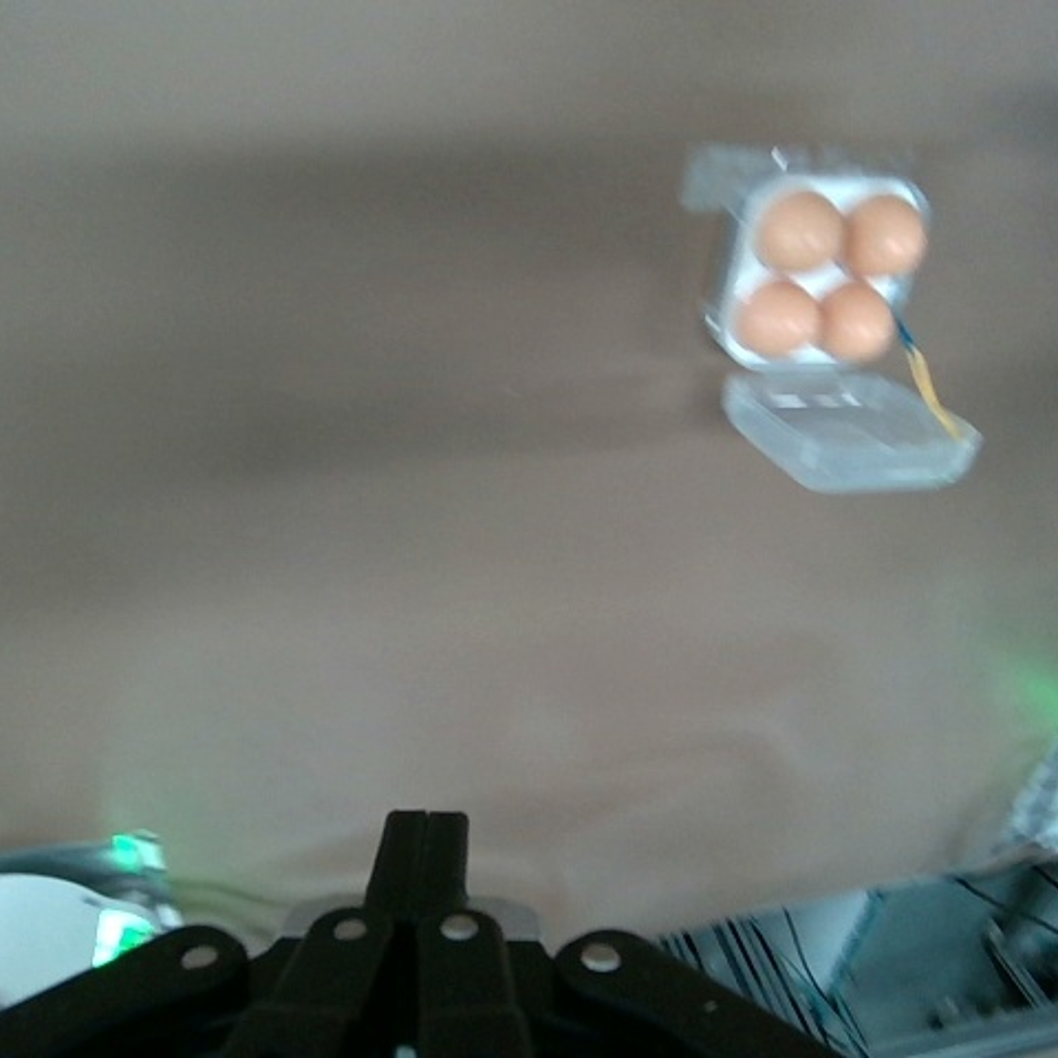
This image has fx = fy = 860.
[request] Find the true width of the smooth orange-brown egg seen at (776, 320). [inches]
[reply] 1.7 in
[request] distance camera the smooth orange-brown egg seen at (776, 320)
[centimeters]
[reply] 44.7 cm
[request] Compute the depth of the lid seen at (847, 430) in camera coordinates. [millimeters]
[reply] 440 mm
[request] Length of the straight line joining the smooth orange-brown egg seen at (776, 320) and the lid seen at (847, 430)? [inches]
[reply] 2.7 in
